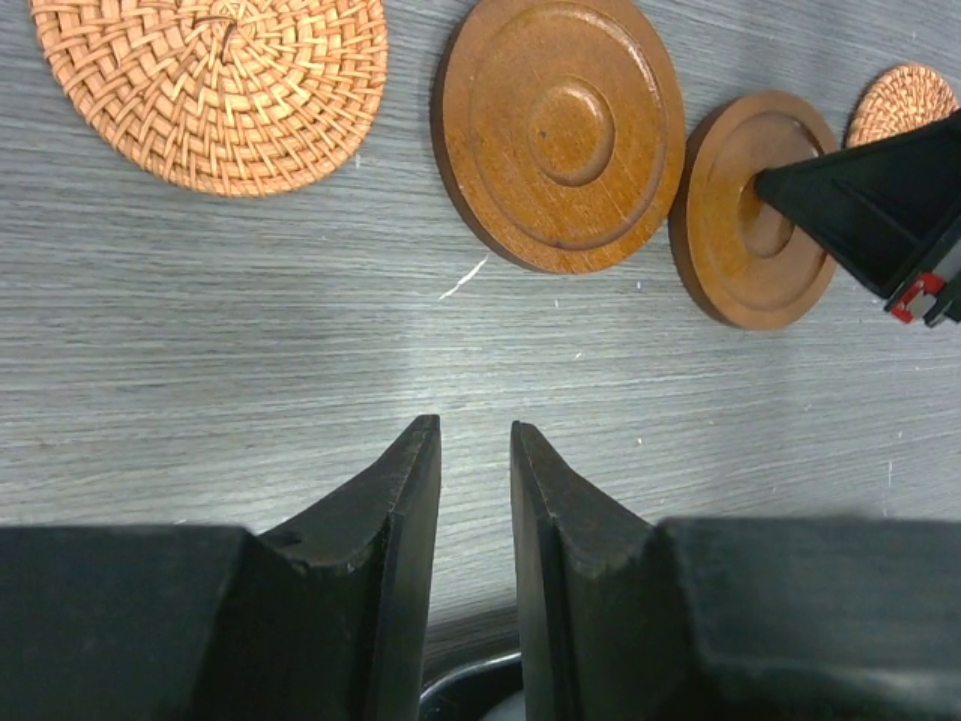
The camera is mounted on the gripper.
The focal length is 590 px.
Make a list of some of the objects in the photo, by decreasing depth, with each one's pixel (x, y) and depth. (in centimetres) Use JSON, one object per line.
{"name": "round wooden coaster", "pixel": [742, 260], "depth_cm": 26.8}
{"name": "round wooden coaster", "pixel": [559, 128], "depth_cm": 22.2}
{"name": "round wooden coaster", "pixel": [219, 96], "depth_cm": 17.2}

